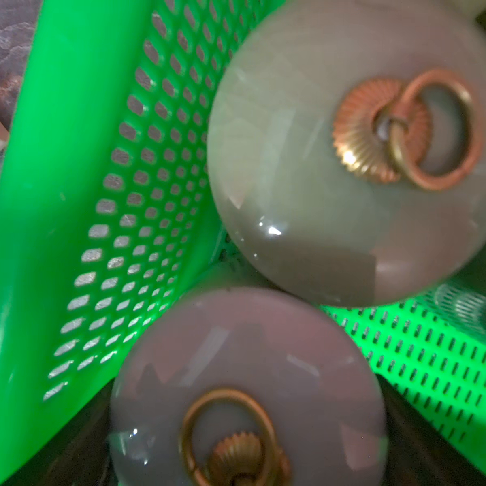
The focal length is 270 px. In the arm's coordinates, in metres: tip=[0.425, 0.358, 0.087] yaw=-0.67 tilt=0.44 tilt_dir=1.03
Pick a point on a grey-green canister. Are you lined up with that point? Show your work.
Grey-green canister: at (341, 168)
Going straight down, the gripper lands at: (243, 394)
Error right in the picture ≈ 0.026 m
Error up in the picture ≈ 0.068 m
Picture right, in the arm's axes = (cos(yaw), sin(yaw)) = (cos(-0.67), sin(-0.67)) = (0.784, -0.621)
Picture up, in the arm's axes = (-sin(yaw), cos(yaw)) = (0.621, 0.784)
Move = error right * picture right + error up * picture up = 0.026 * (0.784, -0.621) + 0.068 * (0.621, 0.784) = (0.063, 0.037) m
Goal = tip + move = (0.425, 0.358) + (0.063, 0.037) = (0.488, 0.395) m
Length of the move = sqrt(0.063^2 + 0.037^2) = 0.073 m
Lined up (within 0.02 m)? 0.073 >= 0.02, so no
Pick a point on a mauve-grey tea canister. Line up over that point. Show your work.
Mauve-grey tea canister: at (245, 358)
Going straight down, the gripper lands at: (243, 394)
Error right in the picture ≈ 0.002 m
Error up in the picture ≈ 0.025 m
Picture right, in the arm's axes = (cos(yaw), sin(yaw)) = (cos(-0.67), sin(-0.67)) = (0.784, -0.621)
Picture up, in the arm's axes = (-sin(yaw), cos(yaw)) = (0.621, 0.784)
Move = error right * picture right + error up * picture up = 0.002 * (0.784, -0.621) + 0.025 * (0.621, 0.784) = (0.017, 0.018) m
Goal = tip + move = (0.425, 0.358) + (0.017, 0.018) = (0.442, 0.376) m
Length of the move = sqrt(0.017^2 + 0.018^2) = 0.025 m
Lined up already (within 0.02 m)? 0.025 >= 0.02, so no
